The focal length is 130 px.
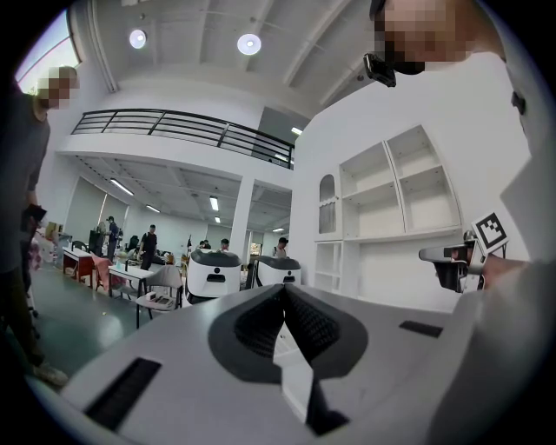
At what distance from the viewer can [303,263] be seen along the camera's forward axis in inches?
68.34

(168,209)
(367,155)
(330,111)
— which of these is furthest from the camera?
(168,209)

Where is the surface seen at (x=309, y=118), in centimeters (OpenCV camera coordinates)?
(79.7, -293.4, 310.1)

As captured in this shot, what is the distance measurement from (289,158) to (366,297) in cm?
272.6

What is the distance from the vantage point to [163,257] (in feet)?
14.122

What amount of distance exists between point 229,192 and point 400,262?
346.3 cm

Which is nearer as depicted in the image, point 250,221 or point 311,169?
point 311,169

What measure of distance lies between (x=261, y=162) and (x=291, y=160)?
33.07 inches

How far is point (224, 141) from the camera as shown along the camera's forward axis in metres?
2.224

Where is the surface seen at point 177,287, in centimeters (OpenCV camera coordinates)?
(-118.6, 74.3, 118.4)

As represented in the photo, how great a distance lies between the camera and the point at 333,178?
1.027 m

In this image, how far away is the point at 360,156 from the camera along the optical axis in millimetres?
851

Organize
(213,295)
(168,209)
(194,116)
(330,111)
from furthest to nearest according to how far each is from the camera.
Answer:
(168,209) → (194,116) → (330,111) → (213,295)

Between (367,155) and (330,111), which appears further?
(330,111)

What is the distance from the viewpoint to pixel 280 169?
2.369 metres

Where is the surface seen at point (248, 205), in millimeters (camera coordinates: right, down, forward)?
(-531, -270, 2046)

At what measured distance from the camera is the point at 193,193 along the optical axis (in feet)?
9.927

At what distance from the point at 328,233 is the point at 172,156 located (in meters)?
2.515

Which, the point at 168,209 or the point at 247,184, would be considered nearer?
the point at 247,184

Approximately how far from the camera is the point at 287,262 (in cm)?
150.2

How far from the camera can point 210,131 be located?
2.090 meters

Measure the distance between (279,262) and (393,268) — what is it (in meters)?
1.100

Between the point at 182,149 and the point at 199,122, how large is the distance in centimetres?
90.7
